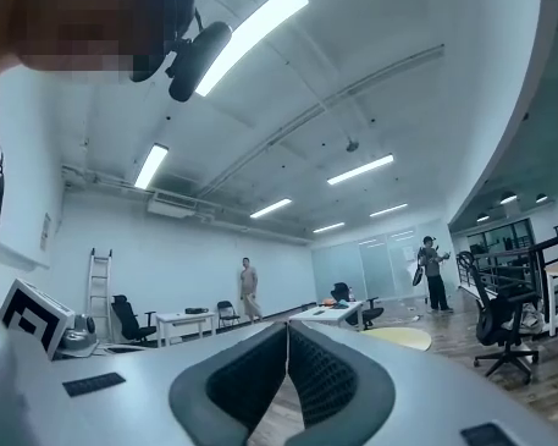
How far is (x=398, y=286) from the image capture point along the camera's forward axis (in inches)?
211.73

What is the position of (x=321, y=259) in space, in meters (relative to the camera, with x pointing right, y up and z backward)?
(1.738, -1.493, -7.281)

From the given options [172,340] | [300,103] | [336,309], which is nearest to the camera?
[336,309]

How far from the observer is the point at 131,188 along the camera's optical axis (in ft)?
10.900

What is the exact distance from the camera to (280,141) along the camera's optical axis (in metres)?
3.042

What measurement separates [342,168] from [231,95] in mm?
3202

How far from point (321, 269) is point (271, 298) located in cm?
249.1

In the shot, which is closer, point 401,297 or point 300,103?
point 300,103

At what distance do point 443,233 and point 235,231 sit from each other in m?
6.836

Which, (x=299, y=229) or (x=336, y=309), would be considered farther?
(x=299, y=229)

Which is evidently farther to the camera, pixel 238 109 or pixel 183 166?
pixel 183 166

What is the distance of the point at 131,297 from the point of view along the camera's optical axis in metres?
3.143

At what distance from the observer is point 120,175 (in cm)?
317.8

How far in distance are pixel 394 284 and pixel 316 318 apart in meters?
5.257

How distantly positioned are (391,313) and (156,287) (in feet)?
18.374

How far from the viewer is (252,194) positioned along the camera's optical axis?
5360 mm

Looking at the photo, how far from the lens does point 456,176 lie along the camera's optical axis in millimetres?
2960

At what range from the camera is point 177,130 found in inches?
100.22

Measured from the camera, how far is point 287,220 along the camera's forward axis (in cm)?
692.1

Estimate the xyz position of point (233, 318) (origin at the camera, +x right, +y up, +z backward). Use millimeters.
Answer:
(-1152, -2380, -4247)

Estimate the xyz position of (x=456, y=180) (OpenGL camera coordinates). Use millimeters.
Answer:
(3873, 987, -3030)

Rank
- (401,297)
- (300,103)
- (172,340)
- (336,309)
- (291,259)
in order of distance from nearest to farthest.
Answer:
(336,309) → (300,103) → (172,340) → (401,297) → (291,259)

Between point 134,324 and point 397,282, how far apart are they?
23.983ft
